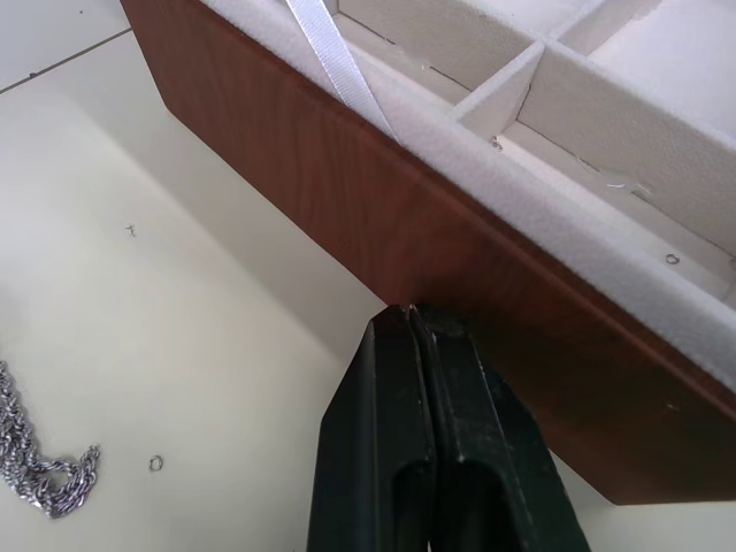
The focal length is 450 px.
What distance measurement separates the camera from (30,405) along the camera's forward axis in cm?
10.8

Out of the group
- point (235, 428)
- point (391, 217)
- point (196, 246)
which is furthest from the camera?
point (196, 246)

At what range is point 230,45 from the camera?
9.0 cm

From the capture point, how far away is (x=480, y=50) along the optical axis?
13.2 cm

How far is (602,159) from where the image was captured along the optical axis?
130mm

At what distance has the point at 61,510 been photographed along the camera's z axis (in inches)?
3.78

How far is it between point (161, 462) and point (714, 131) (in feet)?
0.492

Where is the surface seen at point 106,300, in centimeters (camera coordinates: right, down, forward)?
(-7.0, 0.7, 12.2)

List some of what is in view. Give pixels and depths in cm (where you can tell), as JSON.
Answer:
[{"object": "small loose ring", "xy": [154, 462]}, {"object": "white ribbon stay", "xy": [340, 63], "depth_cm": 7.3}]

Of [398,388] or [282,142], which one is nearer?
[398,388]

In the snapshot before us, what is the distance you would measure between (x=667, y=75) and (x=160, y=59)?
0.533 ft

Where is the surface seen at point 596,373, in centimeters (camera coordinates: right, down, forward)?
(3.5, 1.5, 6.9)

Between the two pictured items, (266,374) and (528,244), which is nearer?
(528,244)

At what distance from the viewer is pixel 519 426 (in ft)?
0.214

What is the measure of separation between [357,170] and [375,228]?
0.045 ft

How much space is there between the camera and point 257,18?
8.0cm

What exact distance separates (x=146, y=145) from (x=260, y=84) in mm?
76

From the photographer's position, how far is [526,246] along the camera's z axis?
0.065 meters
